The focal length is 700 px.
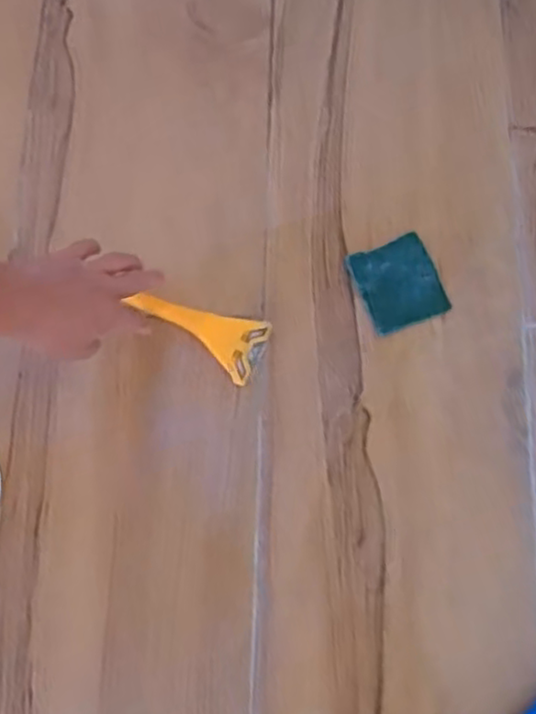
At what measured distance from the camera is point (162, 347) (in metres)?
0.639

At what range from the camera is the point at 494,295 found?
63.0 cm

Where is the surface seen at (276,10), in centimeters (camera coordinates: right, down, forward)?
(0.9, -36.4, 71.3)

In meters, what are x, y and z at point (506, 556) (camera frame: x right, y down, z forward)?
(0.198, 0.165, 0.578)

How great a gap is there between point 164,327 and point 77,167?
0.593 ft

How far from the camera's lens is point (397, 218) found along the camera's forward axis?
2.133 feet

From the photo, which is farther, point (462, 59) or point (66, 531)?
point (462, 59)

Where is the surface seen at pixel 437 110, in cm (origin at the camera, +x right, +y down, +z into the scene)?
(17.2, -25.0, 68.4)

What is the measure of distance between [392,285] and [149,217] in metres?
0.232

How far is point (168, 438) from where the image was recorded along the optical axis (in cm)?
62.2

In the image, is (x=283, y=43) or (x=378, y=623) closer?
(x=378, y=623)

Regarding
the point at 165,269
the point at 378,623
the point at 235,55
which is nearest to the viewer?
the point at 378,623

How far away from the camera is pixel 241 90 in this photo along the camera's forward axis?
27.30 inches

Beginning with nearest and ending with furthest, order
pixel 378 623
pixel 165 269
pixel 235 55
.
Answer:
pixel 378 623, pixel 165 269, pixel 235 55

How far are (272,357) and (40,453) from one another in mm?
216

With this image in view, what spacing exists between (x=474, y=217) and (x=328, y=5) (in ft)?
0.916

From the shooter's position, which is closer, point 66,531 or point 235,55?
point 66,531

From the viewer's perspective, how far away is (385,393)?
2.044 feet

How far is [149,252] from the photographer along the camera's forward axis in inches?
25.22

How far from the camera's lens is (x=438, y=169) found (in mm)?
665

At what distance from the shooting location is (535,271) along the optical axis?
2.100ft

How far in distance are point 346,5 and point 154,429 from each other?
47.8 cm

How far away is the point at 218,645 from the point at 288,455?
162 millimetres
